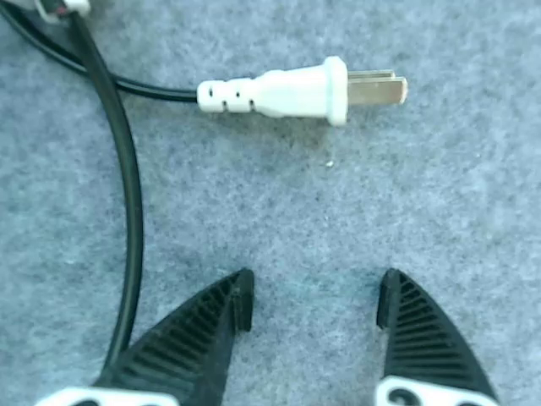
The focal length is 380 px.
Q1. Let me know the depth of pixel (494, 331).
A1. Somewhere near 13.8 cm.

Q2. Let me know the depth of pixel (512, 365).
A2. Somewhere near 14.0 cm.

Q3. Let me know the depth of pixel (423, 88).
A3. Somewhere near 12.7 cm.

